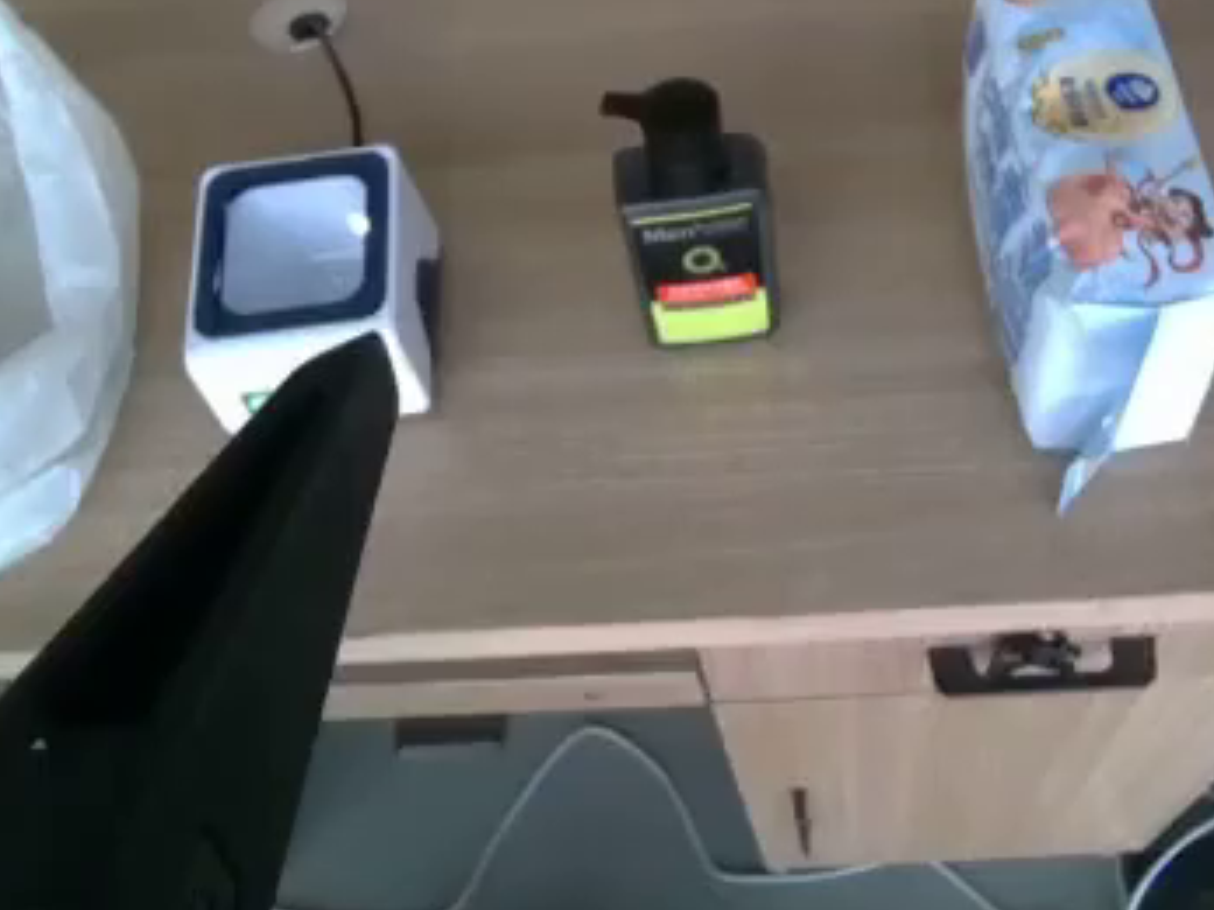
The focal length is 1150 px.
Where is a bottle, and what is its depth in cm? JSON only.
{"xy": [694, 176], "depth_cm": 45.0}
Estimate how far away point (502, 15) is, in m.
0.683
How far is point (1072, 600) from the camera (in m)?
0.469
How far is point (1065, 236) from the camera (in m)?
0.435
